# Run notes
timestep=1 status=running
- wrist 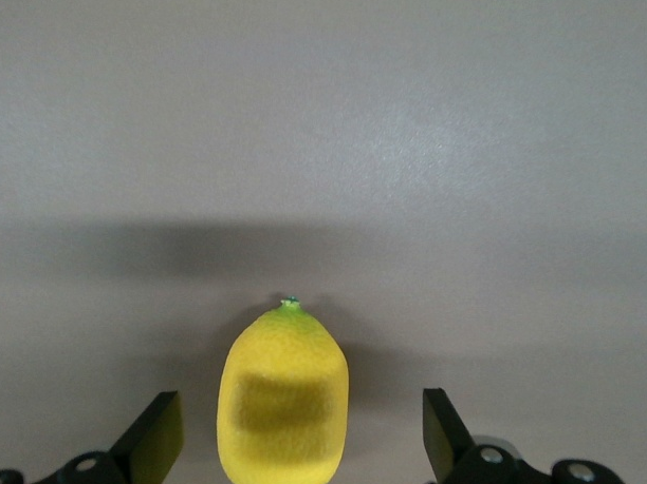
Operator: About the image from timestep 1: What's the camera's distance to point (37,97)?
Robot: about 201 mm
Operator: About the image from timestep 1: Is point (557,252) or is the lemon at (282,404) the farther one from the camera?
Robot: point (557,252)
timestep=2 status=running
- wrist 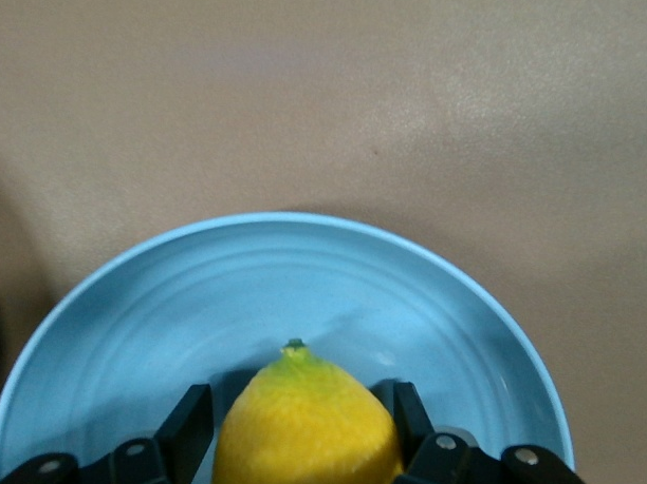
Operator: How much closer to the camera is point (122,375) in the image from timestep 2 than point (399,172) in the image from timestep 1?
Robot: 51 mm
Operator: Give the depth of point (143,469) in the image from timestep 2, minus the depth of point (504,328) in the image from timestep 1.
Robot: -113 mm
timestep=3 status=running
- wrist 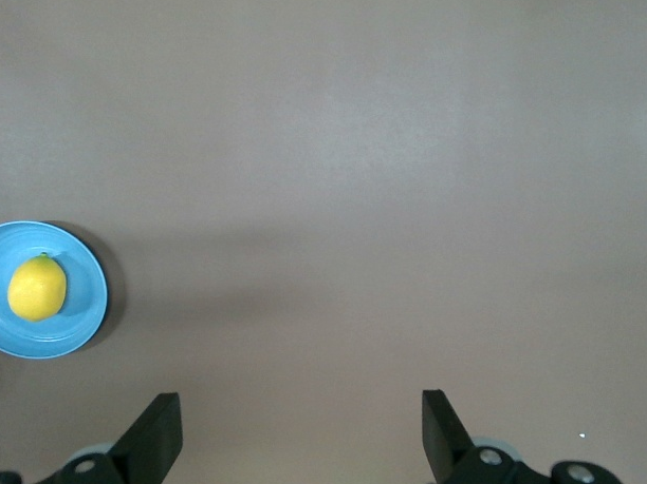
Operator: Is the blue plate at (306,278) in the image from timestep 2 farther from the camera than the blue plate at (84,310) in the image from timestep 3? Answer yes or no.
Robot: no
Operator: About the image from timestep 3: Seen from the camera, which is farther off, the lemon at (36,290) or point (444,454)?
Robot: the lemon at (36,290)
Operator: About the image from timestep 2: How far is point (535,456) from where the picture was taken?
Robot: about 99 mm
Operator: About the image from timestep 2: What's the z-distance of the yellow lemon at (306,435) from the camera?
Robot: about 112 mm
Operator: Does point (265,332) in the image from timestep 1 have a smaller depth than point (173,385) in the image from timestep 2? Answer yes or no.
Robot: no
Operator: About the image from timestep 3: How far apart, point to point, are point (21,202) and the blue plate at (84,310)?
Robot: about 174 mm
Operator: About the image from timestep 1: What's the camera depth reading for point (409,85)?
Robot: about 199 mm
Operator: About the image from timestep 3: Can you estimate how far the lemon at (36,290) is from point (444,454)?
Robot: about 586 mm
